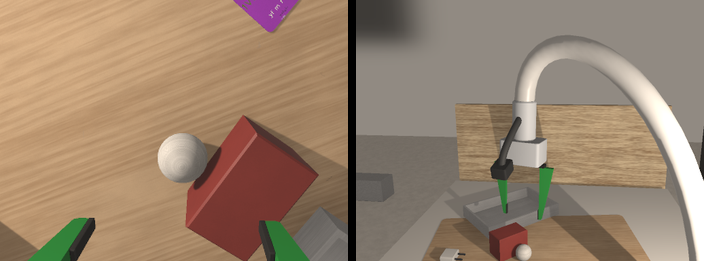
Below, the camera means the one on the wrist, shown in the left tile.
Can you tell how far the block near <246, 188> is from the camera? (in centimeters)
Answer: I'd say 17.7 centimeters.
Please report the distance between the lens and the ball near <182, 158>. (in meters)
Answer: Around 0.196 meters.
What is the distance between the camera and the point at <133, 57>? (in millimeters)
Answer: Close to 217 millimeters.
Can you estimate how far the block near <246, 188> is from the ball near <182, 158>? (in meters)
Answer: I get 0.045 meters.
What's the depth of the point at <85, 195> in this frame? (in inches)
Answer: The camera is 9.6 inches from the point at <85, 195>.
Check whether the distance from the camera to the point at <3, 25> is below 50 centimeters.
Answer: yep
